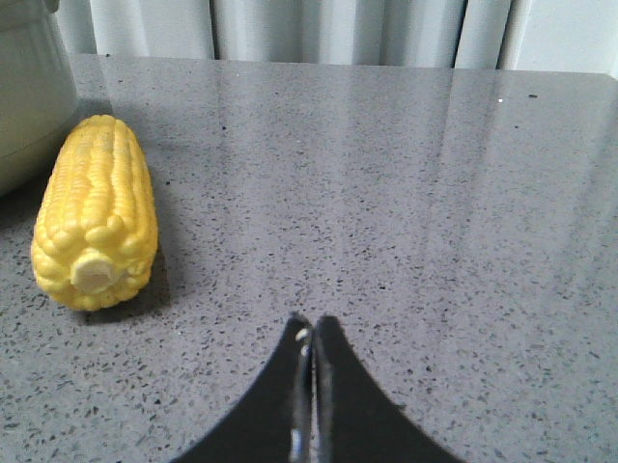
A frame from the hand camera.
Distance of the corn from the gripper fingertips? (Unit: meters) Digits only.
0.11
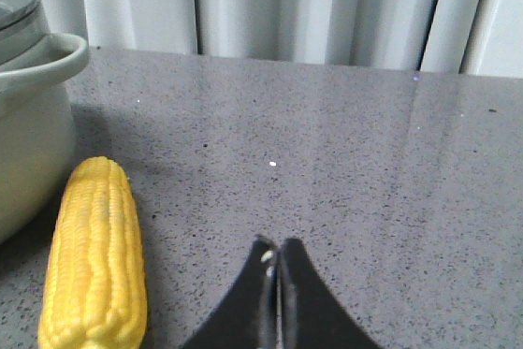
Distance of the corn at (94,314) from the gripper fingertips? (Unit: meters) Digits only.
0.13
